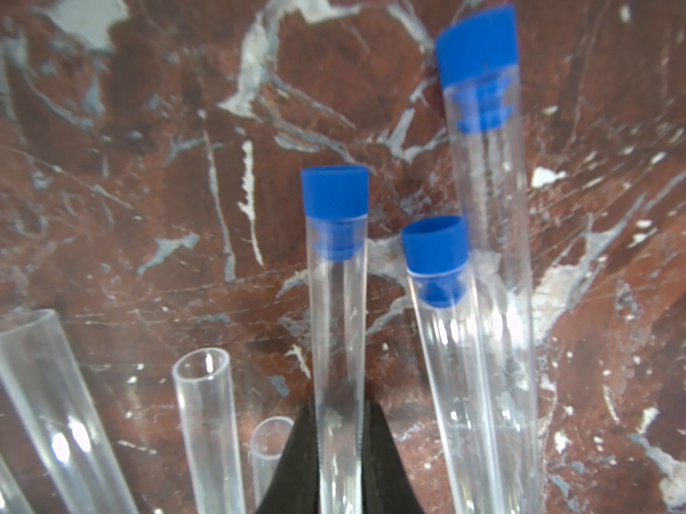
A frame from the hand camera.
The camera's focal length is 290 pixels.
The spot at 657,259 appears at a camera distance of 83 millimetres.
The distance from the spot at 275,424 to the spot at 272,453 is 12 millimetres.
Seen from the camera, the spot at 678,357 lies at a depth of 92 millimetres.
